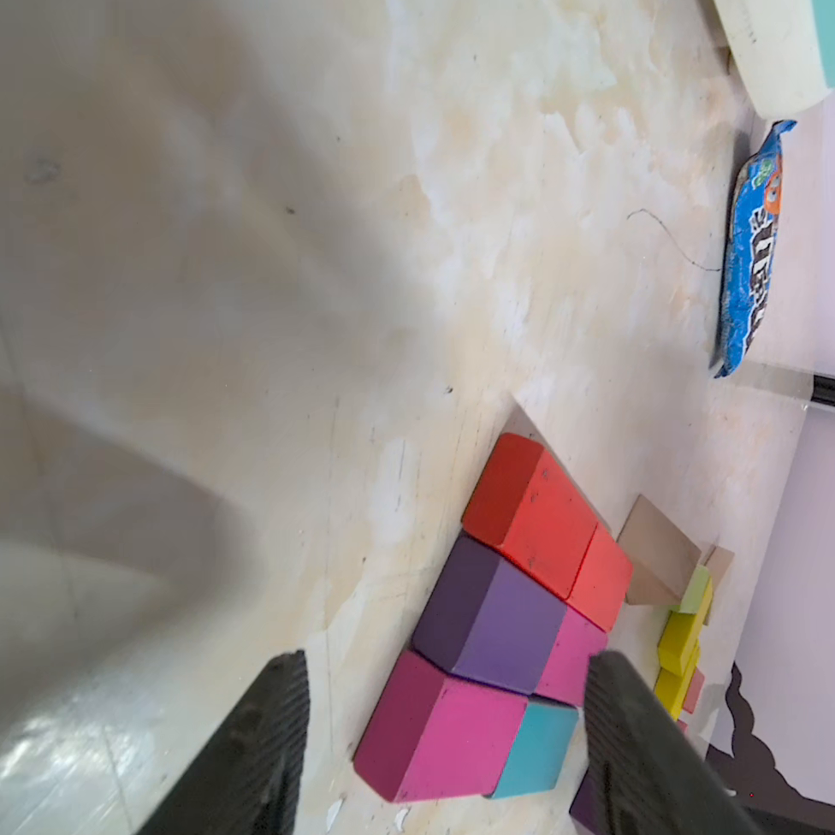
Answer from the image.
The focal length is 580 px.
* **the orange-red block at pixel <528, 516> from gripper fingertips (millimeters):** 69
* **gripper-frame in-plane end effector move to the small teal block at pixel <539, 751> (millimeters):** 35 right and 117 down
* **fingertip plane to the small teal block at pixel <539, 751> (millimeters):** 61
